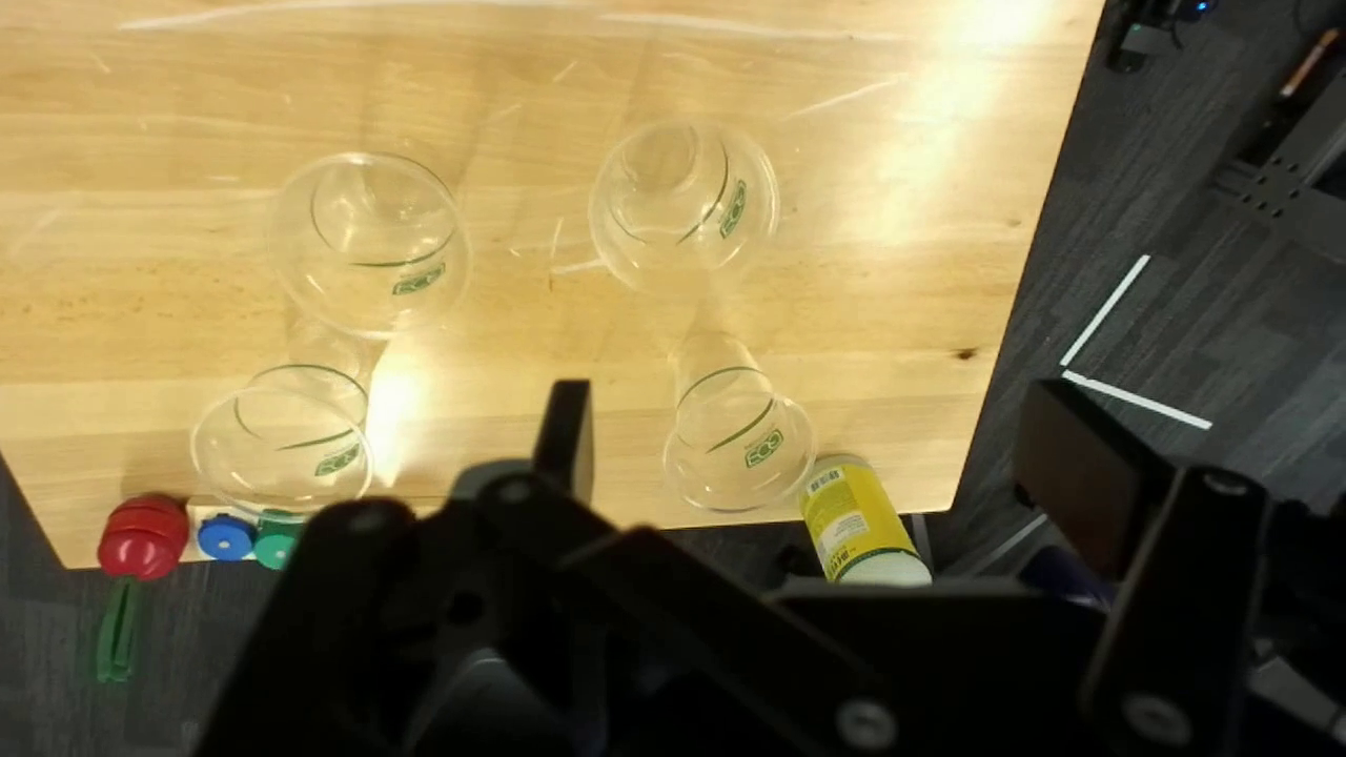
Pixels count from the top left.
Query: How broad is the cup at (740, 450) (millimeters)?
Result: Maybe 107 mm.
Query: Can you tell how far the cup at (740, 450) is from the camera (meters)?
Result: Roughly 0.604 m.
